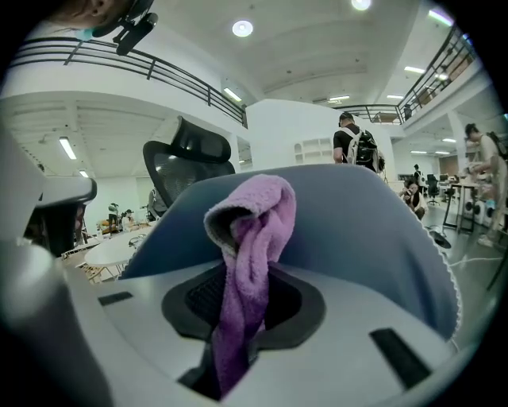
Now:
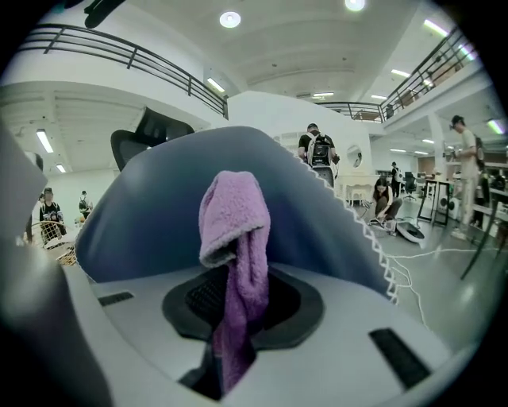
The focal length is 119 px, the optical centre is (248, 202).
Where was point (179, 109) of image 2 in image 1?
[200, 119]
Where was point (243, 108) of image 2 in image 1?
[261, 117]
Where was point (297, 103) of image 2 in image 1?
[314, 109]
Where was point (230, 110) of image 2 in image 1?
[249, 119]
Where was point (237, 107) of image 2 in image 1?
[256, 116]
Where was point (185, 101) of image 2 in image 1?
[205, 111]
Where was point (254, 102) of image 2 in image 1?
[272, 110]
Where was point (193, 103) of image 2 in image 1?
[213, 113]
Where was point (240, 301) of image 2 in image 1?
on the gripper
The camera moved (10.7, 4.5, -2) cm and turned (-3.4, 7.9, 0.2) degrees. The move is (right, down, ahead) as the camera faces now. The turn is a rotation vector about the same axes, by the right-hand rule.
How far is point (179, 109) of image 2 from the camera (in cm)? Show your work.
Same point in image 1: (200, 119)
Lens distortion: too large to triangulate
Depth by eye ≈ 163.3 cm
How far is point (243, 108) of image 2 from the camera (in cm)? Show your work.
Same point in image 1: (261, 117)
Lens distortion: too large to triangulate
Depth by eye ≈ 278.1 cm
